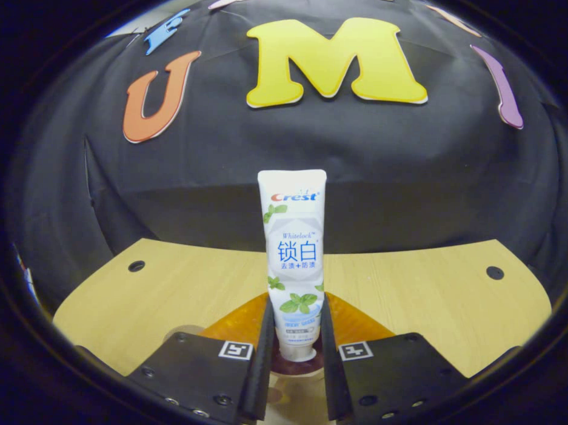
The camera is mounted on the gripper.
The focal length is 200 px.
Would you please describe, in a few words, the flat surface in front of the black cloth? A light wooden tabletop
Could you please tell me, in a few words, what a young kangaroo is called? A joey
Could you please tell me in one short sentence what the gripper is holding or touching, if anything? The gripper is holding a white tube of Crest toothpaste.
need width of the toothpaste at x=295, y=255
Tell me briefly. Maybe 33 millimetres.
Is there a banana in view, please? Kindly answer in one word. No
